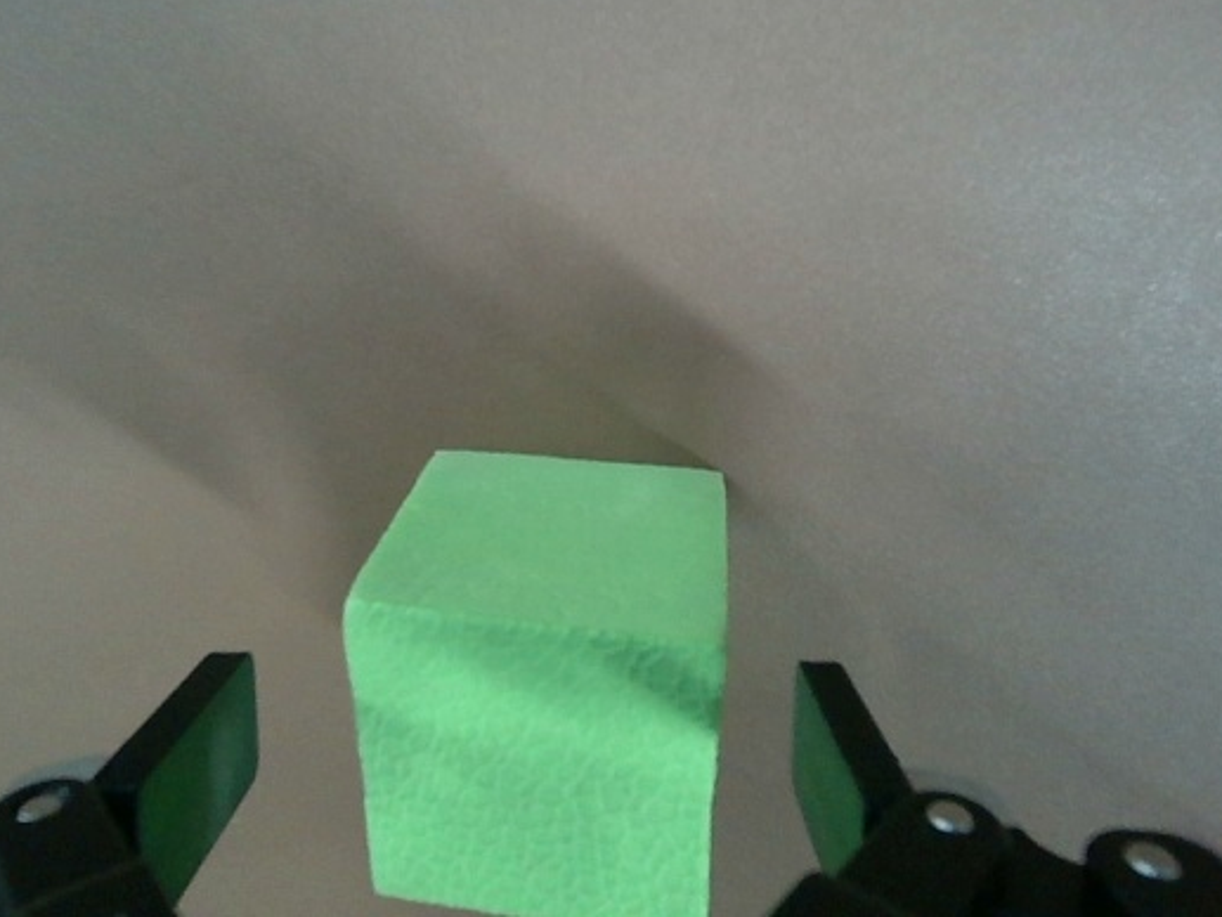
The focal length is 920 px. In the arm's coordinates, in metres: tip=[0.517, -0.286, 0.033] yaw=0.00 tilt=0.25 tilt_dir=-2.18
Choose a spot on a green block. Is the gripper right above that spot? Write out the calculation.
Green block: pixel (542, 670)
Going straight down, the gripper lands at: (526, 706)
Error right in the image ~ 0.008 m
Error up in the image ~ 0.025 m
Image right, in the arm's axes = (cos(yaw), sin(yaw)) = (cos(0.00), sin(0.00)) = (1.000, 0.000)
Image up, in the arm's axes = (-sin(yaw), cos(yaw)) = (0.000, 1.000)
Move = error right * image right + error up * image up = 0.008 * (1.000, 0.000) + 0.025 * (0.000, 1.000) = (0.008, 0.025) m
Goal = tip + move = (0.517, -0.286) + (0.008, 0.025) = (0.525, -0.261) m
Length of the move = sqrt(0.008**2 + 0.025**2) = 0.026 m
Lined up (within 0.02 m)? 0.026 >= 0.02, so no
